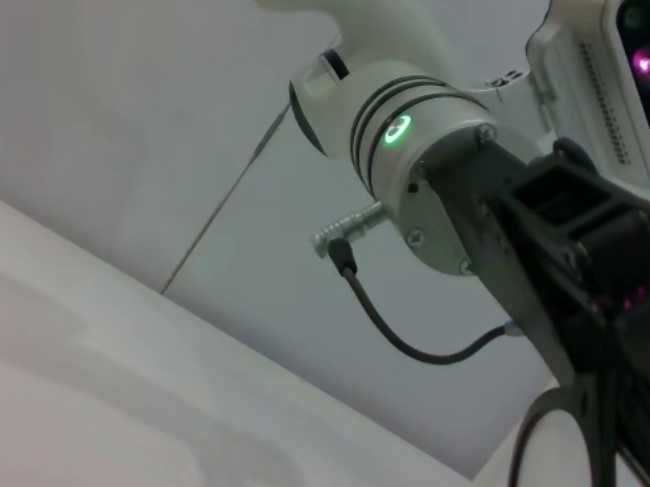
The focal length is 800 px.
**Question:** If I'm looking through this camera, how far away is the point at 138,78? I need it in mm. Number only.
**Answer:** 685

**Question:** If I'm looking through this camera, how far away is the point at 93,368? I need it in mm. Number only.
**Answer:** 534

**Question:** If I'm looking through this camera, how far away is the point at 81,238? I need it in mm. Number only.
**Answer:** 720

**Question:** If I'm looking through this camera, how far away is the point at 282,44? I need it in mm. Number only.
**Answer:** 689

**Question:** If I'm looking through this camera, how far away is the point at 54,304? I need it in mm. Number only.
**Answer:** 586

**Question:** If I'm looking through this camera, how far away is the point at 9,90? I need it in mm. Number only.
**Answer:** 678

